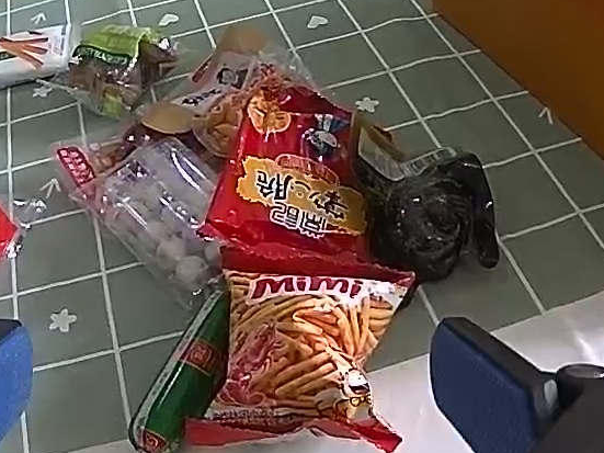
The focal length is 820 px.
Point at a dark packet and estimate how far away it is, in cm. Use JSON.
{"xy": [428, 217], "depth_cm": 36.1}
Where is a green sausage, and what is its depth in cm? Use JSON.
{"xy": [187, 374], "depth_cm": 32.1}
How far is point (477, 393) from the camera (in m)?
0.118
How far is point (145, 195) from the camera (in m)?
0.408
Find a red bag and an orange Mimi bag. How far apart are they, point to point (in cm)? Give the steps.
Red bag: at (291, 180), depth ≈ 37.6 cm
Orange Mimi bag: at (300, 350), depth ≈ 28.9 cm
Gap across the image ≈ 5.8 cm
Depth gap = 37.6 - 28.9 = 8.7 cm
Total distance = sqrt(gap across the image^2 + depth gap^2) = sqrt(5.8^2 + 8.7^2) = 10.5 cm
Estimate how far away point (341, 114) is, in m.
0.421
